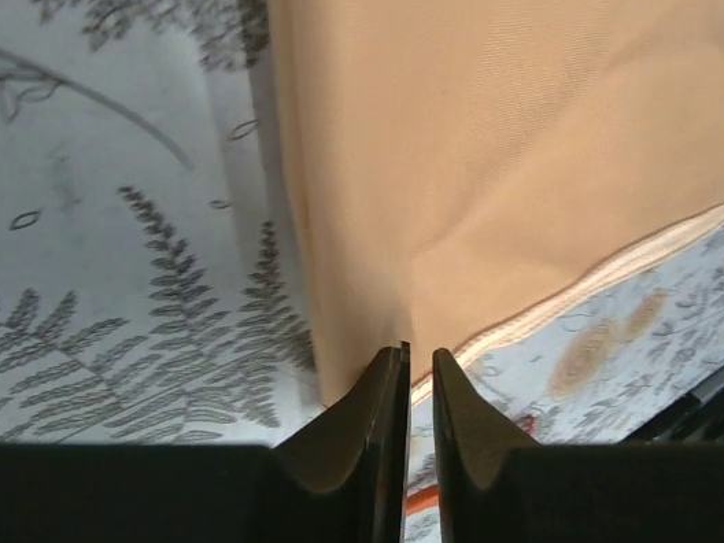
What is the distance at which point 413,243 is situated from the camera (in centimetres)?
14.6

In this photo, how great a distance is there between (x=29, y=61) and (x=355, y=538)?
0.078 m

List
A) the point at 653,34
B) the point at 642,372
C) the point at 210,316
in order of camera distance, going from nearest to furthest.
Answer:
the point at 210,316
the point at 653,34
the point at 642,372

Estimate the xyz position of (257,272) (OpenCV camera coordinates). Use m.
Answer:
(-0.022, 0.000, 0.127)

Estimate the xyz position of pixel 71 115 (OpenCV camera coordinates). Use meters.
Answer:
(-0.043, -0.023, 0.093)

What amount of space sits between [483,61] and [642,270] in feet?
0.466

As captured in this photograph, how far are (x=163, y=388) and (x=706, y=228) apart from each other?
23.3 centimetres

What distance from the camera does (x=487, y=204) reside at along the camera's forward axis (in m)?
0.153

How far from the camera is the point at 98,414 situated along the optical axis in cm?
12.4

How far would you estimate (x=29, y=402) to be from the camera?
0.114 m

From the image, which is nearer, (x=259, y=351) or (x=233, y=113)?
(x=233, y=113)

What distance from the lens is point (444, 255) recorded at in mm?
155

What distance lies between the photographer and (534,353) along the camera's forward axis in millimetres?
218

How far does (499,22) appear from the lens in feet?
0.410

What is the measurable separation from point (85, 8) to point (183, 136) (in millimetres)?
23

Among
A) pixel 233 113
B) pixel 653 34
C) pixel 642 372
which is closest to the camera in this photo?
pixel 233 113

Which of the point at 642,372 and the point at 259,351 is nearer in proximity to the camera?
the point at 259,351

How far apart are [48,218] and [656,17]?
0.153 meters

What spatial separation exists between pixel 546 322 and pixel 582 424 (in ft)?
0.369

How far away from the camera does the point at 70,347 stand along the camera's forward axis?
11.3cm

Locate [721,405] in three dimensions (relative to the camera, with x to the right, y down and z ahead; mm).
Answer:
(279, 104, 426)

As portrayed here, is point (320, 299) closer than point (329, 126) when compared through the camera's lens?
No

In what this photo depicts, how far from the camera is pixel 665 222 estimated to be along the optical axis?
0.722 feet
